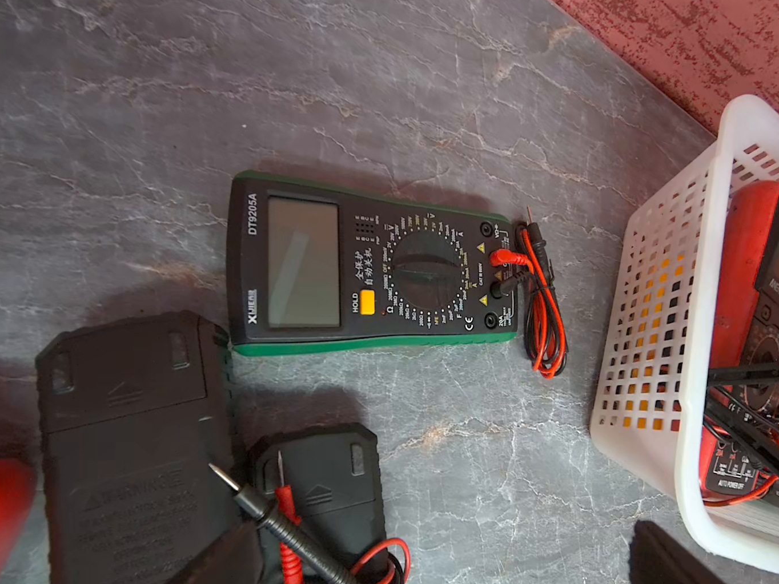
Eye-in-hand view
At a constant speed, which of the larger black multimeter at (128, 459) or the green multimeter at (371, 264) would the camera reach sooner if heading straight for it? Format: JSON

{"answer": "the larger black multimeter"}

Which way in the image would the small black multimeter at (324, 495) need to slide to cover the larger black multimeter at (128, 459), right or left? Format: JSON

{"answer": "left"}

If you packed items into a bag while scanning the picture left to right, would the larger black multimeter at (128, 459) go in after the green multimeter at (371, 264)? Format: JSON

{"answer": "no"}

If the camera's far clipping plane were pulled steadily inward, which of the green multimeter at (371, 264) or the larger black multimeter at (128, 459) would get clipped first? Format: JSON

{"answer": "the green multimeter"}

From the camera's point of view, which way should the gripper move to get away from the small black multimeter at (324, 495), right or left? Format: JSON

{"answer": "right"}

